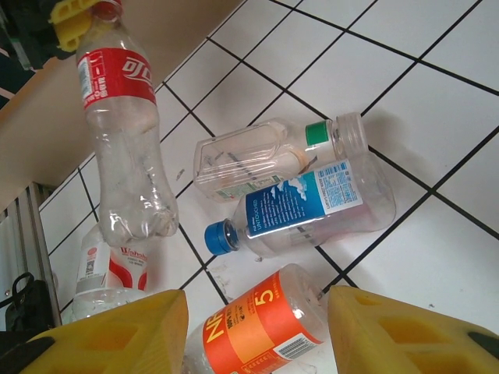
Is the blue-labelled bottle at (312, 206) wider than a width of 0.03 metres? Write 1 for yes and 0 for no.
1

If the orange-labelled bottle at (261, 331) marks the destination, how far should the blue-labelled bottle at (312, 206) travel left/right, up/down and forward/back as the camera sees it?
left: 0.039 metres, then down: 0.083 metres, then back: 0.026 metres

